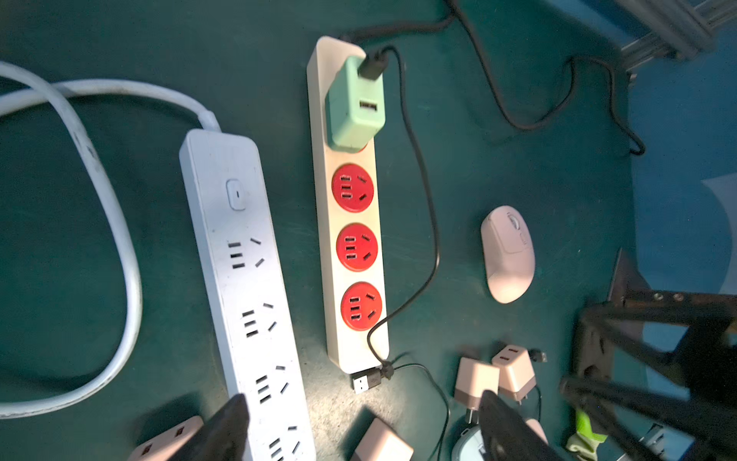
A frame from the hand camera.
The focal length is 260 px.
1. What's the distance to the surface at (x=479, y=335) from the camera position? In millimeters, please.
304 millimeters.
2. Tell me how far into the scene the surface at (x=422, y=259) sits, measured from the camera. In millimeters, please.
269 millimeters.
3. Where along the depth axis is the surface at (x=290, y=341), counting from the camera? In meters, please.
0.179 meters.
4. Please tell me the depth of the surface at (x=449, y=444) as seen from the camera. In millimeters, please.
279 millimeters.
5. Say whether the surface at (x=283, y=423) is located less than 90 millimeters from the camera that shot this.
No.
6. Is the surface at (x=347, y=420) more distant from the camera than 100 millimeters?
Yes.
